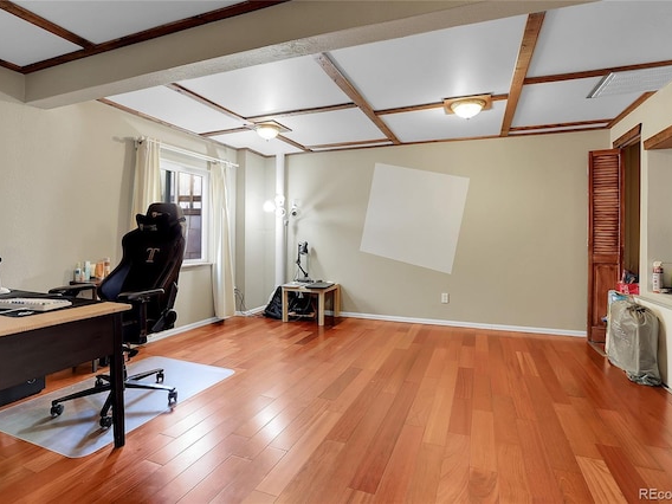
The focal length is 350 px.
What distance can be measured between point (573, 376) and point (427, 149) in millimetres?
3190

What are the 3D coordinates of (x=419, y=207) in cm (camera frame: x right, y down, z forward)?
(116, -62, 488)

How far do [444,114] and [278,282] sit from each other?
3.34m

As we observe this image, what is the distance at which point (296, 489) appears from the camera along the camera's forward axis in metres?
1.68

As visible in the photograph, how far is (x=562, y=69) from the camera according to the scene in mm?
2667

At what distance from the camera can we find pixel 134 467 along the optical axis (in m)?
1.83

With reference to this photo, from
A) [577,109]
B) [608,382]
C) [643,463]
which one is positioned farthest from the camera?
[577,109]

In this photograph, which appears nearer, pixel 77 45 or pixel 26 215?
pixel 77 45

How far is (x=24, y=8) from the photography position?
2.03 metres

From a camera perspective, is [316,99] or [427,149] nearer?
[316,99]

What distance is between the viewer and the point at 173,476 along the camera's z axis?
1.77 m

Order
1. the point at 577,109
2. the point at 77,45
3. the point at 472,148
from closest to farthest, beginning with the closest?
the point at 77,45
the point at 577,109
the point at 472,148

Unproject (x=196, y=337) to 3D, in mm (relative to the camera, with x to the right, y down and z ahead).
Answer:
(-1669, 1030, 4196)

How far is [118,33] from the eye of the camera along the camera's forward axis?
7.49 ft

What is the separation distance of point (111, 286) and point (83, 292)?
925 mm

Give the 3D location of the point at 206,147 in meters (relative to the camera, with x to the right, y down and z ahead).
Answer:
(-1.76, -1.42, 4.75)

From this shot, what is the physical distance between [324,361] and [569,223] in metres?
3.42

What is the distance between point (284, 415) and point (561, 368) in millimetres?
2567

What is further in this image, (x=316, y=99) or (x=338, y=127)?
(x=338, y=127)

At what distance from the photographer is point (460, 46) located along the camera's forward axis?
237 cm

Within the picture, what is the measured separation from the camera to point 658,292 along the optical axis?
3.06 meters

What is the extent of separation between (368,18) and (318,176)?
3.70 metres

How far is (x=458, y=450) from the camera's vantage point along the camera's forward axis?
1991 millimetres
